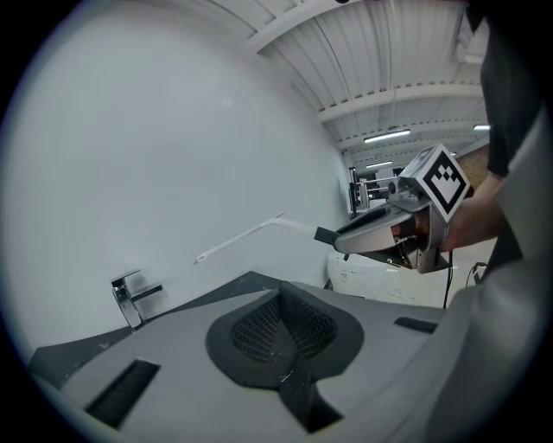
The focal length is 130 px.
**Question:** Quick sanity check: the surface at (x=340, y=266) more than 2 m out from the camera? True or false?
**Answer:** False.

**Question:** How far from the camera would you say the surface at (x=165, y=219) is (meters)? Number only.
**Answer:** 0.374

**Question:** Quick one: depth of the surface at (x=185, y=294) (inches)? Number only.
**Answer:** 15.4

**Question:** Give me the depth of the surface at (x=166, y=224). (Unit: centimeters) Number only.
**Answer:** 37.6

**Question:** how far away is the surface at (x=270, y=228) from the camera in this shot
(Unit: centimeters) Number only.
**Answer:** 80.0

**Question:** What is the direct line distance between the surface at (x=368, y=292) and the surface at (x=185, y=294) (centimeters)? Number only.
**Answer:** 178.3

